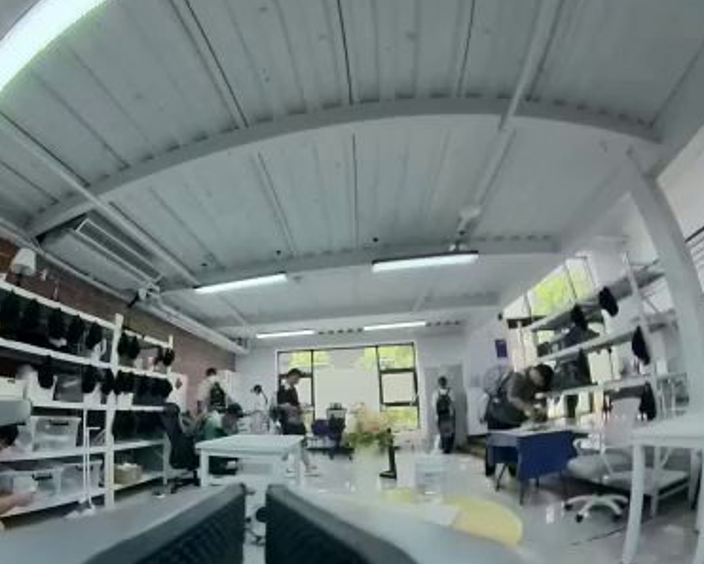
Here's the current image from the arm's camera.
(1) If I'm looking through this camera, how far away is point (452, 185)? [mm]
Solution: 2823 mm.
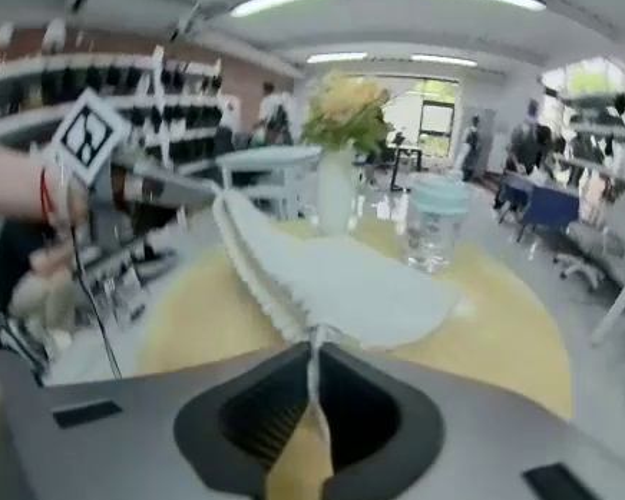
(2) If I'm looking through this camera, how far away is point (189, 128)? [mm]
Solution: 2376 mm.
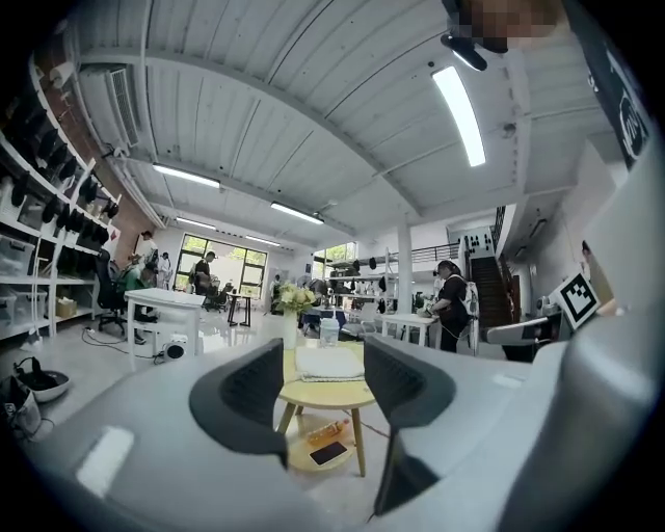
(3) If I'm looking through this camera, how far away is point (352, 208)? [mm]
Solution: 3439 mm.
